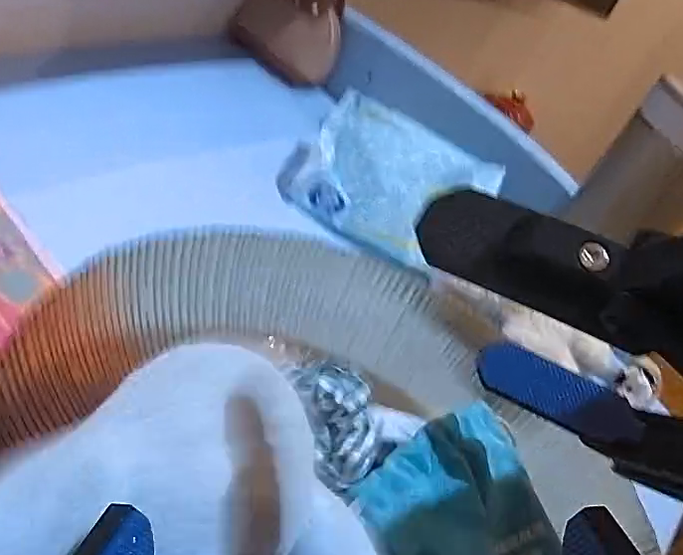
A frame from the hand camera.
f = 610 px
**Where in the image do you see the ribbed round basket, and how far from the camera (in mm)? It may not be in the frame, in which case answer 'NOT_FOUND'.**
(260,272), 273 millimetres

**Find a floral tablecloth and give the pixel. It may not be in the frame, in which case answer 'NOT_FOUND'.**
NOT_FOUND

